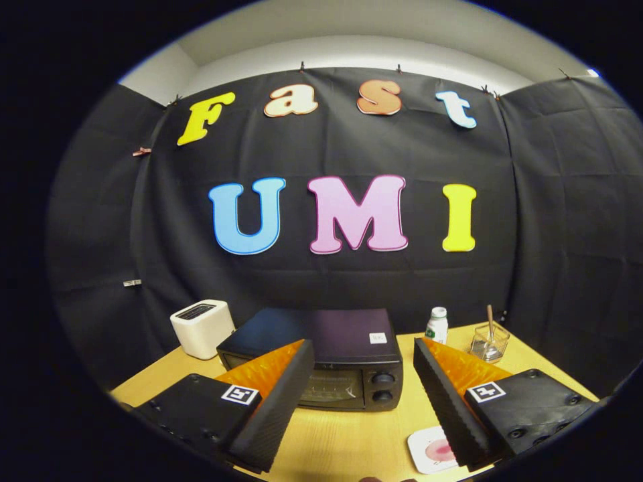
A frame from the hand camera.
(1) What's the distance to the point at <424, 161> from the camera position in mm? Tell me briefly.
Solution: Around 769 millimeters.
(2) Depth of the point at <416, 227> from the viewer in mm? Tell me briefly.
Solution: Maybe 767 millimeters.
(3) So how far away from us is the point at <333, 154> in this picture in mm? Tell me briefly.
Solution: Around 794 millimeters.
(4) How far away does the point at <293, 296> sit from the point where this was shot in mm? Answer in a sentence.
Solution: Its depth is about 801 millimeters.
